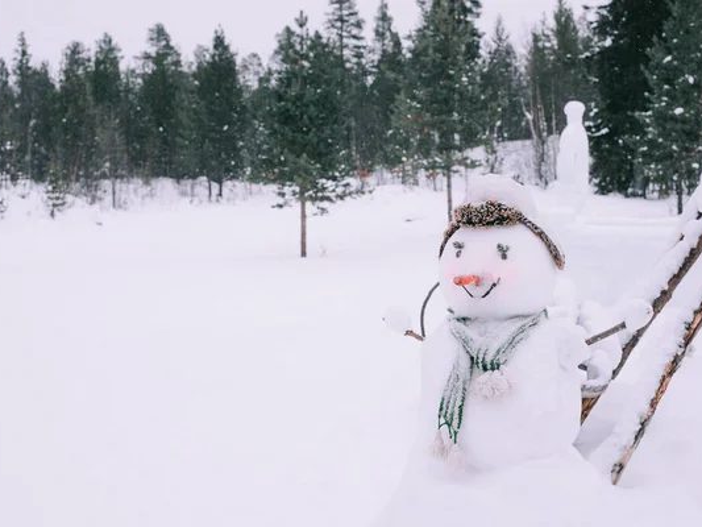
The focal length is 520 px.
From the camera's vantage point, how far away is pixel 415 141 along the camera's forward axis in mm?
17002

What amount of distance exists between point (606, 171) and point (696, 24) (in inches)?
294

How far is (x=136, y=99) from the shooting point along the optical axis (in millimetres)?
37159

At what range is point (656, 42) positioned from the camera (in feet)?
47.2

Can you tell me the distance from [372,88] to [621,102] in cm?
2114

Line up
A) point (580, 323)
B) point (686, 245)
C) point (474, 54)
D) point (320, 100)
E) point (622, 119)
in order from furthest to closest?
point (474, 54), point (622, 119), point (320, 100), point (580, 323), point (686, 245)

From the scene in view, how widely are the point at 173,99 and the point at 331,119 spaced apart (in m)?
24.9

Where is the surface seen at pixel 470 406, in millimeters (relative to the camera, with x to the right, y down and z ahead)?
(422, 503, 1838)

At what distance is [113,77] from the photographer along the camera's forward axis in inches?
1473

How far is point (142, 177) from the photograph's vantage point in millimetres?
33115

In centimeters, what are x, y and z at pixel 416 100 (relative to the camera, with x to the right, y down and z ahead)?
(209, -516, 1658)

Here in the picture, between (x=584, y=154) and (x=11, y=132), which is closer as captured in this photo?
(x=584, y=154)

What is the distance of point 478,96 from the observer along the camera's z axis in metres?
15.9

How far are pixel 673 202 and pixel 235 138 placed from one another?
24.2 meters

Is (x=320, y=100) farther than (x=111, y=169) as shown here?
No

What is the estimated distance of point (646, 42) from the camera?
18434 millimetres

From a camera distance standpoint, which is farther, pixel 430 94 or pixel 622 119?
pixel 622 119

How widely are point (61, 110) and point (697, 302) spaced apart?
115ft

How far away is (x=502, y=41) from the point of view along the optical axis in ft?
123

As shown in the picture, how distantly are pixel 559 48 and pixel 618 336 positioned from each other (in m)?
29.4

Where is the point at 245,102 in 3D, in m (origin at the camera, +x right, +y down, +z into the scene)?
(-6.98, -10.69, 34.67)

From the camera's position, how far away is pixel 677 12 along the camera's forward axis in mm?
13875

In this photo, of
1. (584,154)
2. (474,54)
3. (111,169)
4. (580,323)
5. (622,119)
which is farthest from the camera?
(111,169)
